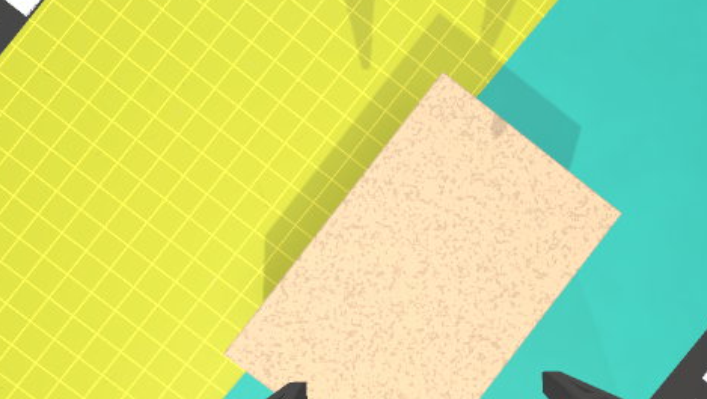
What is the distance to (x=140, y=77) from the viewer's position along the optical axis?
14.52 inches

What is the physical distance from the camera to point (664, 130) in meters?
0.350

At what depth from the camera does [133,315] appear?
363mm

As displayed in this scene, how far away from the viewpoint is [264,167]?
36.3 centimetres

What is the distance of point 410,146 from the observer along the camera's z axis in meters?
0.263

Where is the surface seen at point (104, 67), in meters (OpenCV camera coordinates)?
(-0.180, -0.096, 0.370)

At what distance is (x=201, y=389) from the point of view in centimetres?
36.0

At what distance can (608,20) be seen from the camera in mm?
355

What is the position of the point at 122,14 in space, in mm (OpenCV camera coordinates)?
(-166, -135, 371)

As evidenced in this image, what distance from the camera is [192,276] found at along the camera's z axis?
363 mm

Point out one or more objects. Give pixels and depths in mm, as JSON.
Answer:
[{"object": "box", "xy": [424, 282], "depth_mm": 260}]
